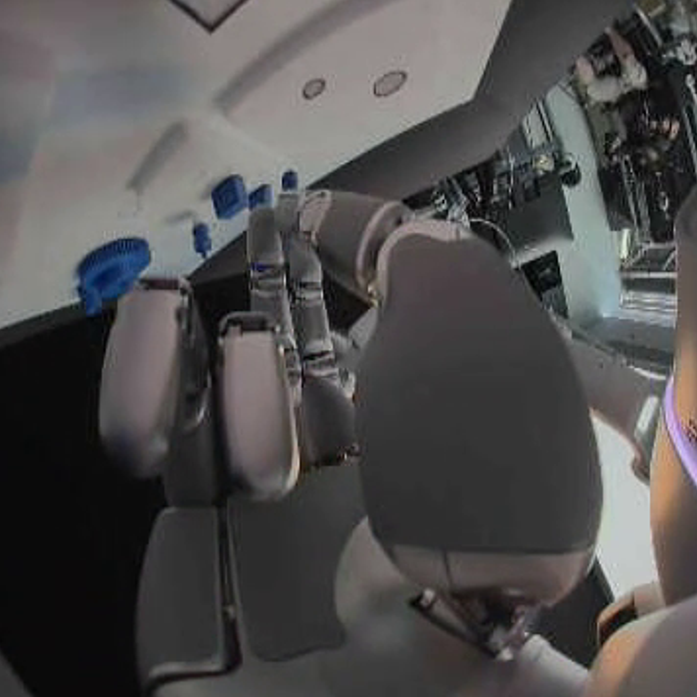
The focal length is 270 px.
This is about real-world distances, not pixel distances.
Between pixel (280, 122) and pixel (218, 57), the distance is 5.6 centimetres.
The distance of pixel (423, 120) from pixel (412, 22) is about 13.3 centimetres.
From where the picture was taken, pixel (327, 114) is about 13.4 centimetres away.
